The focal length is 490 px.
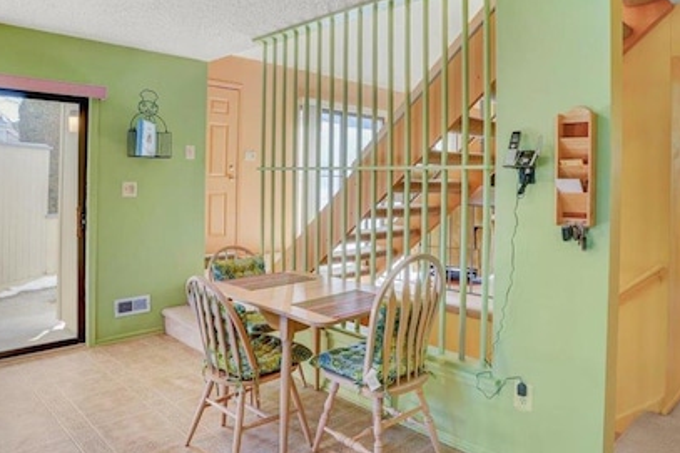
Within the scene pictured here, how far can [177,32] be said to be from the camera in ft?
12.0

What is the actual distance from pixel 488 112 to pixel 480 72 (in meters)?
0.43

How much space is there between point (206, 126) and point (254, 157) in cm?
102

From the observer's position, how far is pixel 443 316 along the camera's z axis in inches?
106

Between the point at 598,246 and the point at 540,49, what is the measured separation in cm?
94

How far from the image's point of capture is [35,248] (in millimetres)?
4026

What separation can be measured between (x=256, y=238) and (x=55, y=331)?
2222 millimetres

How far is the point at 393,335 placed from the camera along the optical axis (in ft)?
7.53

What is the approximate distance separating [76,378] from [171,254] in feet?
4.39

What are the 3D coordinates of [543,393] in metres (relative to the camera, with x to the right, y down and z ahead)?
(0.94, 0.76, 2.32)

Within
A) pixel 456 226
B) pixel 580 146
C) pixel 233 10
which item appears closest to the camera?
pixel 580 146

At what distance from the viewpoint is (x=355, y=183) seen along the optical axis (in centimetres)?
334

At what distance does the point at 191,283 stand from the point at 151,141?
225 centimetres

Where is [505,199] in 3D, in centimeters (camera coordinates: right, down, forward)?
(82, -14, 241)

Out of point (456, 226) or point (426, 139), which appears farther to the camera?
point (456, 226)

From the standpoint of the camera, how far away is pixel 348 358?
2561 millimetres

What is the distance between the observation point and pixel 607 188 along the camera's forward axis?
2.07 metres

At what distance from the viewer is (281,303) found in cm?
255

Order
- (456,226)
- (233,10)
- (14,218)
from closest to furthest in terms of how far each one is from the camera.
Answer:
(233,10)
(14,218)
(456,226)

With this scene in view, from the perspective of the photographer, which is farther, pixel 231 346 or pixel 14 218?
pixel 14 218

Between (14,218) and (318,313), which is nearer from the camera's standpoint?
(318,313)

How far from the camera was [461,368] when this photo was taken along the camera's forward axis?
2604mm

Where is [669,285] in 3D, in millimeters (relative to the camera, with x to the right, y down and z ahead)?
(2083, 362, 3106)
